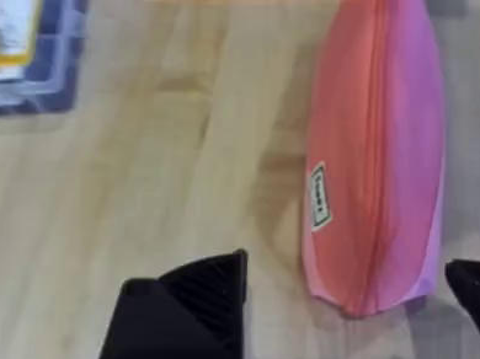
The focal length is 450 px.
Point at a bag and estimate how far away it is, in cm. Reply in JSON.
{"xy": [371, 235], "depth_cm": 20.8}
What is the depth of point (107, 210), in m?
0.318
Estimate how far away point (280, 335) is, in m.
0.278
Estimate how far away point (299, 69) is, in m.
0.340
